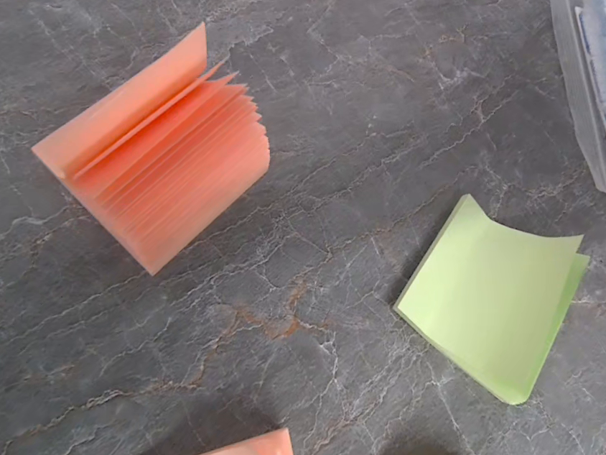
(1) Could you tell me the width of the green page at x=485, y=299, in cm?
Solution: Approx. 7.6cm.
